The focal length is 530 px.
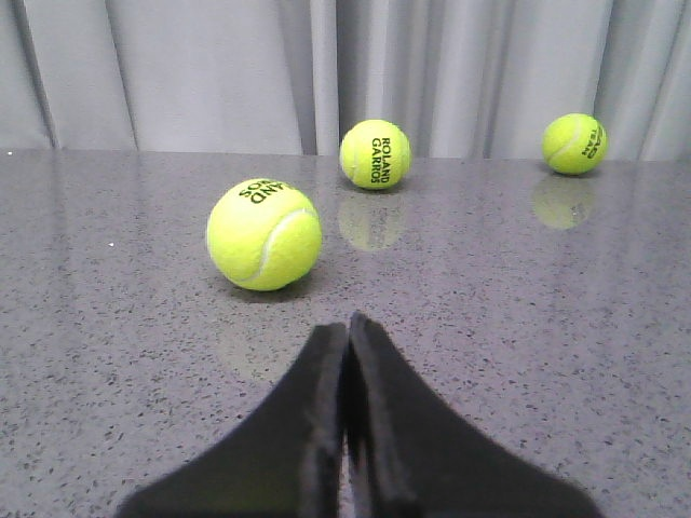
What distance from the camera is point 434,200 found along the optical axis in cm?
49.7

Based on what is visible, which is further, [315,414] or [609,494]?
[609,494]

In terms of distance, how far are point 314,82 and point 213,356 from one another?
42.4 centimetres

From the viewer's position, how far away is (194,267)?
1.159 feet

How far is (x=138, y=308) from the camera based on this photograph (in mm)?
304

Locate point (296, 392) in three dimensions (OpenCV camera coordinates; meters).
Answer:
(-0.008, 0.025, 0.086)

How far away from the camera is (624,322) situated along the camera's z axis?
0.303 metres

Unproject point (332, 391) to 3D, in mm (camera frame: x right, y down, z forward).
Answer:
(-2, 26, 88)

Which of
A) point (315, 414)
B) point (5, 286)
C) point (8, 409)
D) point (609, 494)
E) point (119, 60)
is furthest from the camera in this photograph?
point (119, 60)

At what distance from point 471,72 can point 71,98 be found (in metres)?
0.455

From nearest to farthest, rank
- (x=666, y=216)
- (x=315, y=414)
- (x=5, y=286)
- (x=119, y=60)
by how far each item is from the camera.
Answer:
(x=315, y=414)
(x=5, y=286)
(x=666, y=216)
(x=119, y=60)

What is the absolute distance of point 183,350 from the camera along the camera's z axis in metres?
0.268

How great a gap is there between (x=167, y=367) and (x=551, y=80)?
551 millimetres

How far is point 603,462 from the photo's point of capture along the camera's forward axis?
0.677 feet

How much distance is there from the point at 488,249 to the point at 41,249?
32.0 centimetres

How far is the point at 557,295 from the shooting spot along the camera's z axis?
0.331 metres

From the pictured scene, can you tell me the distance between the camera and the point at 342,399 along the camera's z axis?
10.2 centimetres

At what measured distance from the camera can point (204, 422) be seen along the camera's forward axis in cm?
22.1

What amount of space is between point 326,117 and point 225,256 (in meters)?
0.362

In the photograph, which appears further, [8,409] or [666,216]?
[666,216]

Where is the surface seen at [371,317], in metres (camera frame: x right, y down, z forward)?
(0.014, 0.047, 0.298)

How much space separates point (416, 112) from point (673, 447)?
498 millimetres

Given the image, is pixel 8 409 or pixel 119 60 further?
pixel 119 60
